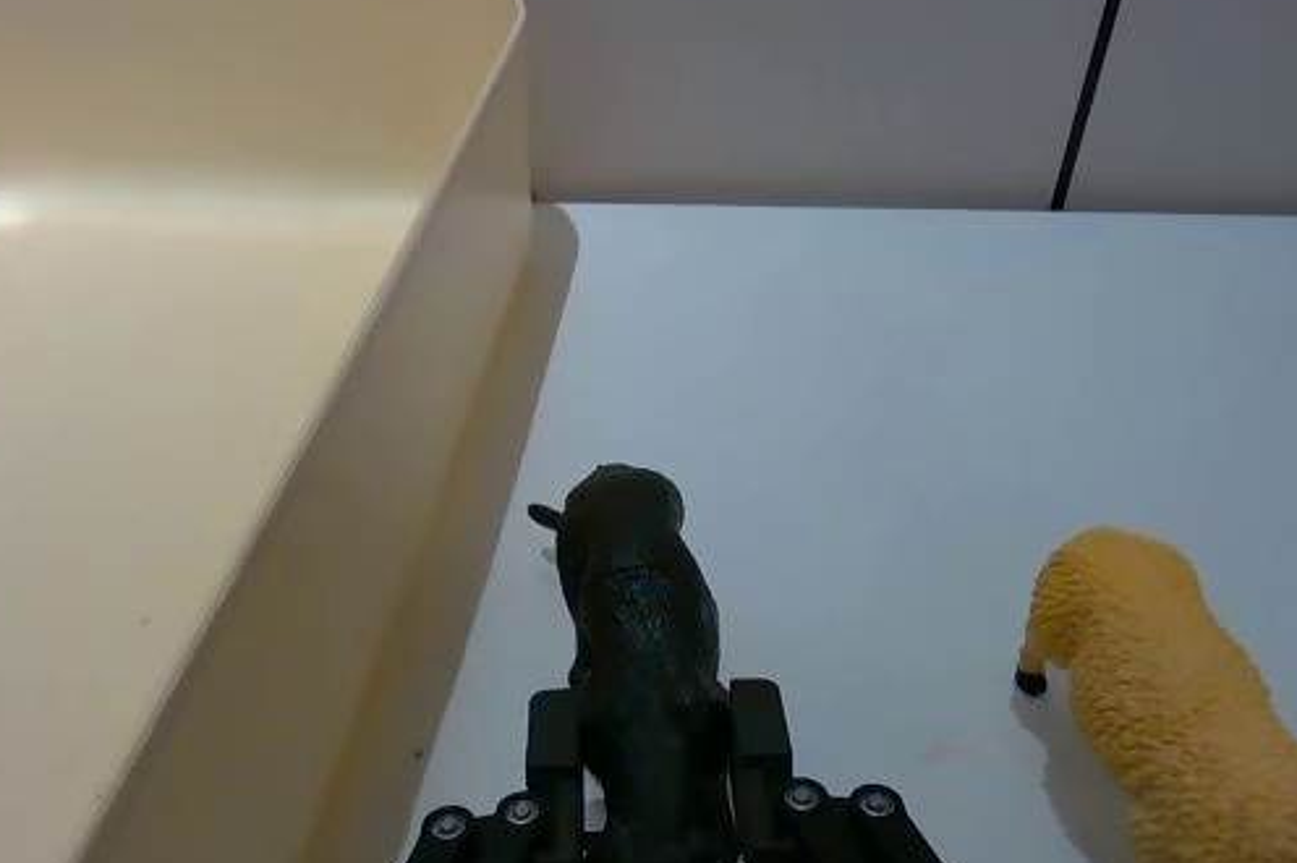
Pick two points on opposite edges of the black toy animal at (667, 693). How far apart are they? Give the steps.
True size ≈ 2.3 cm
Opposite edges: (579, 707), (722, 685)
Size in pixels = √((722 − 579)² + (707 − 685)²) = 145 px
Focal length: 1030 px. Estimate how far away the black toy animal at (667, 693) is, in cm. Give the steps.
Distance from the camera = focal length × true size / size in pixels = 1030 × 2.3 / 145 = 16.3 cm
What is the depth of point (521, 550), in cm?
24.5
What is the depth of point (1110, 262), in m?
0.318
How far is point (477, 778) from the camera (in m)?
0.203
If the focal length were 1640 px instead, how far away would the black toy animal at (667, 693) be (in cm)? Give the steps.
Distance from the camera = focal length × true size / size in pixels = 1640 × 2.3 / 145 = 26.0 cm
